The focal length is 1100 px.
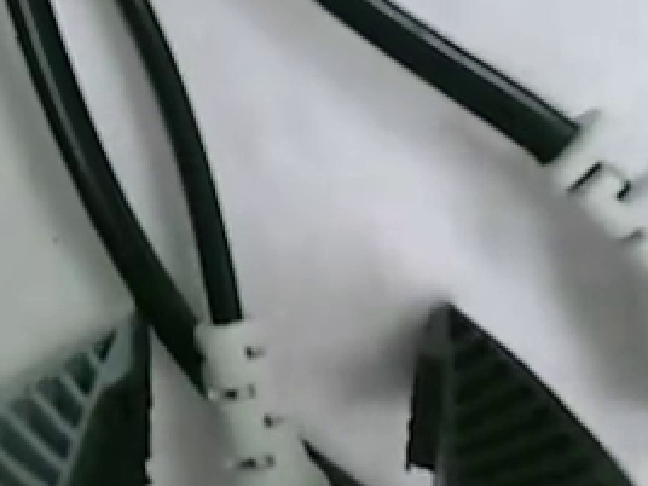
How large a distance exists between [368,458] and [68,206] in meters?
0.055

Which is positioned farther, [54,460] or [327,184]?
[327,184]

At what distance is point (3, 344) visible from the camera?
144 millimetres

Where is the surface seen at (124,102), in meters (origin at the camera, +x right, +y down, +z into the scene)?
(-0.025, -0.018, 0.135)

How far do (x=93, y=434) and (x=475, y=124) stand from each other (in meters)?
0.061

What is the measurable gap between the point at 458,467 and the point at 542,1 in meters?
0.059

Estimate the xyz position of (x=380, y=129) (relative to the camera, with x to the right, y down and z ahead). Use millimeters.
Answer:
(7, -14, 139)

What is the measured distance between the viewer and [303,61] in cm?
13.5

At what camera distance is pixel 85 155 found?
12.9cm

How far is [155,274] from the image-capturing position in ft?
0.444

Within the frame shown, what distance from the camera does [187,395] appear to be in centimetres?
14.1

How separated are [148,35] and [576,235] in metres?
0.060

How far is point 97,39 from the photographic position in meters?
0.132

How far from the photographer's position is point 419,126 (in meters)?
0.139

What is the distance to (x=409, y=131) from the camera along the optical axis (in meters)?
0.139

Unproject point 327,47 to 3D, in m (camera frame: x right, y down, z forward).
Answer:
(0.001, -0.024, 0.134)

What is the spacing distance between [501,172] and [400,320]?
0.024m

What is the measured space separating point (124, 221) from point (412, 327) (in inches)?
1.65

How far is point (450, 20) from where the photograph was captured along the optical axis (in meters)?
0.135
